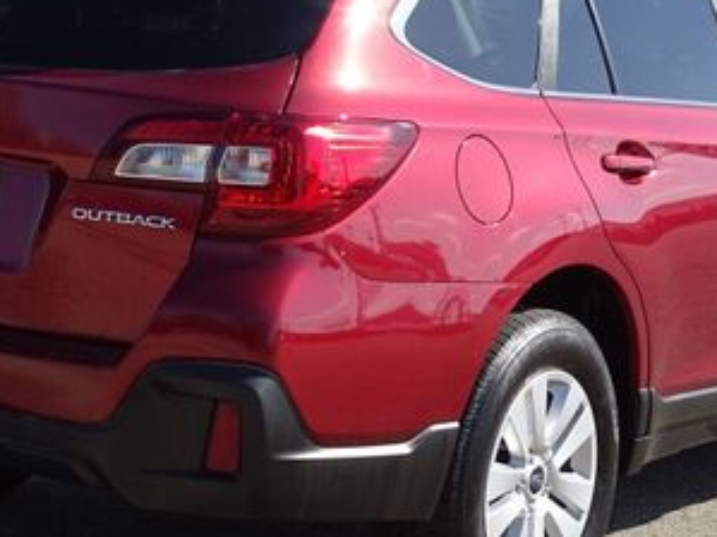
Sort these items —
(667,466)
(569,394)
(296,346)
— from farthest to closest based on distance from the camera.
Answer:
(667,466) → (569,394) → (296,346)

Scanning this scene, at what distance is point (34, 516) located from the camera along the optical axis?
18.1ft

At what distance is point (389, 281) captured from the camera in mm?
4140

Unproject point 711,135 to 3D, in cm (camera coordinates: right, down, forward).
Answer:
(94, -35, 527)

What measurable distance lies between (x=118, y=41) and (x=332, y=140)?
53 centimetres

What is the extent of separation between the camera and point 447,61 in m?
4.47

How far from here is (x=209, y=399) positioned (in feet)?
13.0

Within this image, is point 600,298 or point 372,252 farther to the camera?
point 600,298

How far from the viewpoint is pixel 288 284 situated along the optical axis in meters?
3.97

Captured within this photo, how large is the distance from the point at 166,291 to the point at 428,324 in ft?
1.93

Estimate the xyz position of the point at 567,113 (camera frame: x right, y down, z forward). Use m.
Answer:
(0.50, -0.37, 4.75)

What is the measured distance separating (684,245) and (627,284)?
30cm

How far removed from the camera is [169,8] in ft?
13.9

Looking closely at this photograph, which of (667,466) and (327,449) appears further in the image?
(667,466)

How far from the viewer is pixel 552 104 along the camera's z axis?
15.5 feet

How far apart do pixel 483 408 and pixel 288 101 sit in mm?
850

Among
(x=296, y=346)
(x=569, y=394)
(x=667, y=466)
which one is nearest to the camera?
(x=296, y=346)

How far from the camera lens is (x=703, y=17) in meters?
5.55

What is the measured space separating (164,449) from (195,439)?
67 millimetres

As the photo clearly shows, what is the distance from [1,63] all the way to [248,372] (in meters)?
0.91

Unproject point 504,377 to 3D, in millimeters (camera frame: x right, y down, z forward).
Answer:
(326, 243, 4425)

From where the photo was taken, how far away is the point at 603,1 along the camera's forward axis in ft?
16.9
